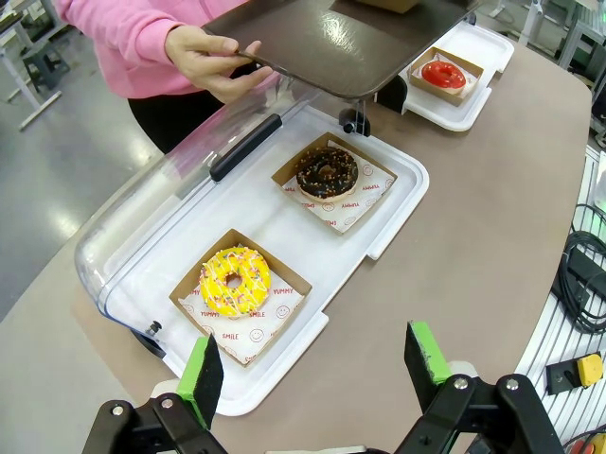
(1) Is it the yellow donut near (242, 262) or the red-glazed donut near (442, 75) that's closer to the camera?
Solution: The yellow donut.
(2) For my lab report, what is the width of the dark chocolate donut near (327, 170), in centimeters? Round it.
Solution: 9cm.
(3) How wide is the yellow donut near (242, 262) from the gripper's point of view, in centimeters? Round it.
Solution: 9cm.
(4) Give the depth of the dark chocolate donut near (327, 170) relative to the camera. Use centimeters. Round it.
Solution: 51cm.
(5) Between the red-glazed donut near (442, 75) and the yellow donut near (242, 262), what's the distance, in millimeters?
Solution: 523mm.
